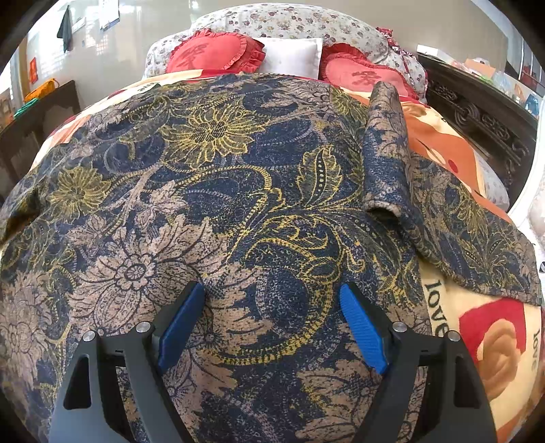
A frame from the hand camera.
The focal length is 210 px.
(1) Along the viewing direction, how far away is pixel (x=233, y=351) in cm?
Solution: around 8.7cm
(2) Camera-to-pixel (x=353, y=266) range in cm?
Solution: around 12.2cm
(3) Which one is more distant from the lens: pixel (x=298, y=168) or pixel (x=287, y=68)?
Solution: pixel (x=287, y=68)
(4) How much is the distance from pixel (x=353, y=266) to pixel (x=287, y=68) in cm?
Solution: around 71.6cm
(5) Depth of pixel (x=415, y=233) from the viewer in cm?
Solution: around 11.9cm
(6) How do pixel (x=332, y=364) and pixel (x=104, y=138) compare, which is closer to the camera?
Solution: pixel (x=332, y=364)
(7) What's the distance between pixel (x=233, y=351) and pixel (x=104, y=138) in cm?
Solution: around 29.4cm
